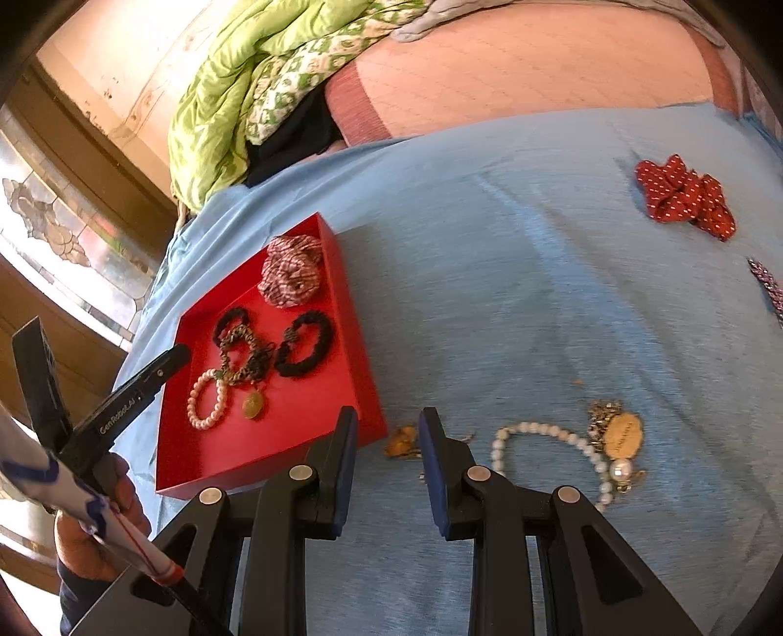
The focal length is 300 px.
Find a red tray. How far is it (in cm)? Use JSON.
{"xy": [240, 451], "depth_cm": 21.8}
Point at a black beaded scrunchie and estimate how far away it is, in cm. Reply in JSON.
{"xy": [289, 370], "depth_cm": 22.9}
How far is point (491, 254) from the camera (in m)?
0.210
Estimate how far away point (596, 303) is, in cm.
15.1
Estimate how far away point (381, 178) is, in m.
0.350
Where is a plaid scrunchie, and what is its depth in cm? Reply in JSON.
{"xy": [289, 272], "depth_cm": 26.1}
